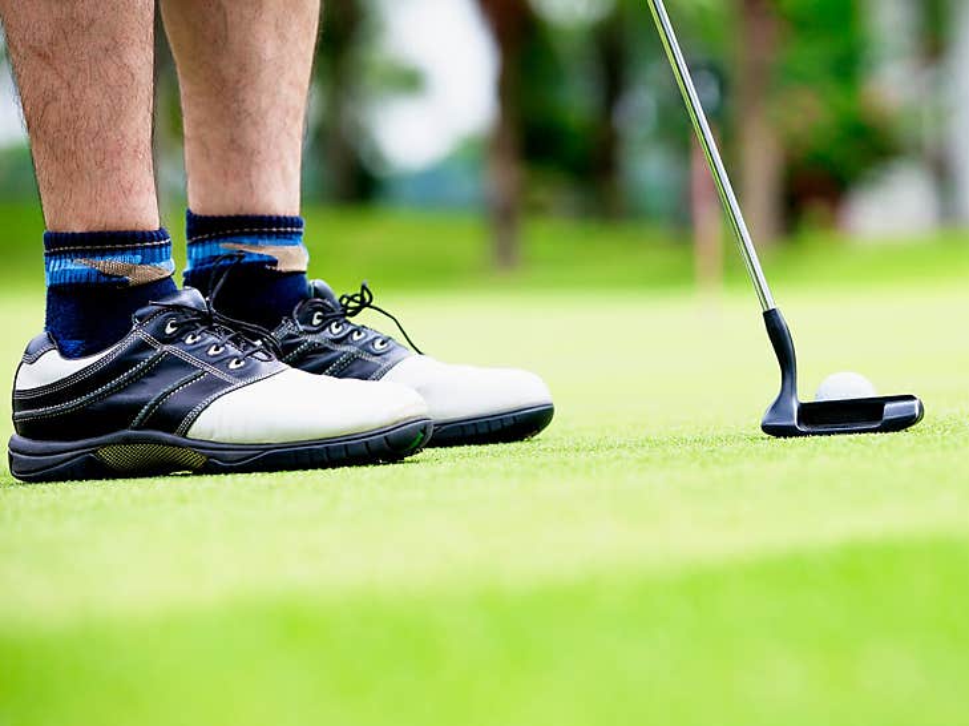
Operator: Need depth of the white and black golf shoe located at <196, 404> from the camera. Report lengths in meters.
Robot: Around 1.495m.
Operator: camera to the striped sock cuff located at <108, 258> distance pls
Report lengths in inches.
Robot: 57.8in from the camera.
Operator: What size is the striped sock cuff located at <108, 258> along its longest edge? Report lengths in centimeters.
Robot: Around 8.8cm long.
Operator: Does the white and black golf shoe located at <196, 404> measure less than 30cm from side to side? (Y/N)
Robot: Y
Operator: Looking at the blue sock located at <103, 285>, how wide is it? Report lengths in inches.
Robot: Around 3.3in, I'd say.
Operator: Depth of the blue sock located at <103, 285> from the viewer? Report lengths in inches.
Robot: Roughly 58.2in from the viewpoint.
